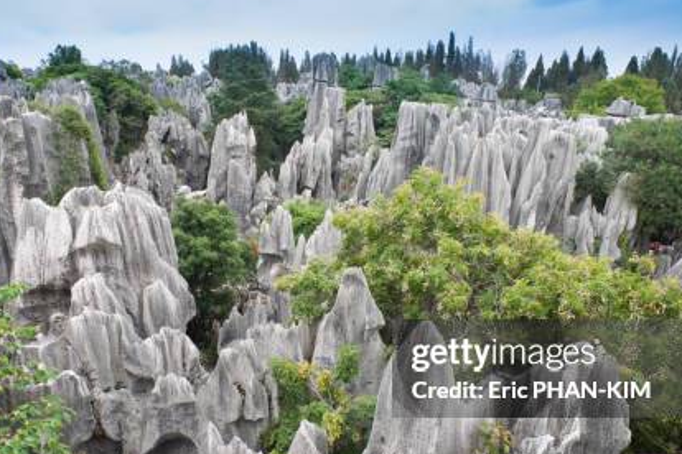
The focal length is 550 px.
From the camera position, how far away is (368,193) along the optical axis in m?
29.8

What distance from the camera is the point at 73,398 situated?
823 centimetres

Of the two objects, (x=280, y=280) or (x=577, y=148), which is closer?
(x=280, y=280)

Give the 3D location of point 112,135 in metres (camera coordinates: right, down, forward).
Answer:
(-15.61, -6.24, 36.91)

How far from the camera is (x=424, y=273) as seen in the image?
9654mm

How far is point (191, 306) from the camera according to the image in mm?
13142

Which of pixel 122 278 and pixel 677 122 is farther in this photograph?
pixel 677 122

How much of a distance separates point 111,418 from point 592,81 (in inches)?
3012

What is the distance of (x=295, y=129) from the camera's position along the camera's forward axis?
41757mm

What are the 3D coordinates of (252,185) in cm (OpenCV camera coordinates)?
(-527, -248, 3251)

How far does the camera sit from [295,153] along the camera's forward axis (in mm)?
34053

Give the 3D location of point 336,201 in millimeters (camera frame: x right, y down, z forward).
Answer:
(-293, -1480, 32601)

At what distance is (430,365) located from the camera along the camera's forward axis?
659cm

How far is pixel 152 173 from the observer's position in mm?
32358

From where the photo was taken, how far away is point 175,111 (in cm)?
4530

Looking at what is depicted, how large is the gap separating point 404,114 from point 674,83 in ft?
172

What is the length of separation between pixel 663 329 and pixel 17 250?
41.0 feet

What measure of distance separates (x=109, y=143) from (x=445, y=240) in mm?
32665

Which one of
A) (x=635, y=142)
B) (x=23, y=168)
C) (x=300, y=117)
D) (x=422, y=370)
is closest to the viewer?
(x=422, y=370)

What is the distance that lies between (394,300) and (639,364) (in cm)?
422

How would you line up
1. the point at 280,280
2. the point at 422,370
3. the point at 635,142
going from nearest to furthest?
the point at 422,370 < the point at 280,280 < the point at 635,142

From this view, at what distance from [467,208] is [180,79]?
75.1m

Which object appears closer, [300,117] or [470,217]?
[470,217]
